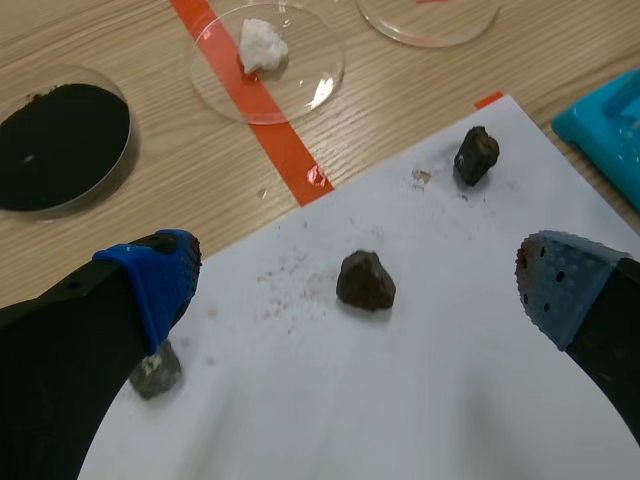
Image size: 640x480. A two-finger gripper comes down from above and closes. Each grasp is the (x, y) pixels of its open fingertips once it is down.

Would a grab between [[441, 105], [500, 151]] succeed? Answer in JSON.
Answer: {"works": false, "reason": "slips"}

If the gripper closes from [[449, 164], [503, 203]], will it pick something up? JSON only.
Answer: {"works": false, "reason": "slips"}

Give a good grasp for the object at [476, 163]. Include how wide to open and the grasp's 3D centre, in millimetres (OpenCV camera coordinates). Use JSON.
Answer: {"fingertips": [[434, 143], [507, 185]], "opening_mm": 42, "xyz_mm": [76, -43, 202]}

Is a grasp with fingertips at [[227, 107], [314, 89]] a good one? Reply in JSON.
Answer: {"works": false, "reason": "misses"}

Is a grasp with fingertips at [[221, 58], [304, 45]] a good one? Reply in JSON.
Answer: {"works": true}

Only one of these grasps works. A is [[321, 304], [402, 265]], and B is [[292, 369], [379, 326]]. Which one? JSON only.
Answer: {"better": "A", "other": "misses"}

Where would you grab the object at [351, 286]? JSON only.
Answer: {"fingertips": [[318, 264], [417, 306]]}

